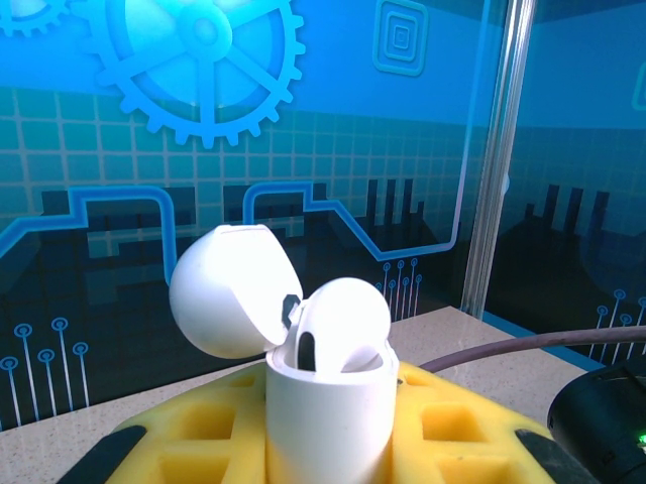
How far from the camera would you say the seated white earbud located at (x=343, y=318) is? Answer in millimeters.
63mm
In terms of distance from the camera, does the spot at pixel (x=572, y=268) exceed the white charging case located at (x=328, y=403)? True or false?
true
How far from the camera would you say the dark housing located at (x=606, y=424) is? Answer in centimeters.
14.9cm
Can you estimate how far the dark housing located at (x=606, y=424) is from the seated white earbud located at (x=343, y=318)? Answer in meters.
0.148m
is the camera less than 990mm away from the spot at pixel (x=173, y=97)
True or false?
true
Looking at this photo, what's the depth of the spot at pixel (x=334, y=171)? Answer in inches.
25.7in
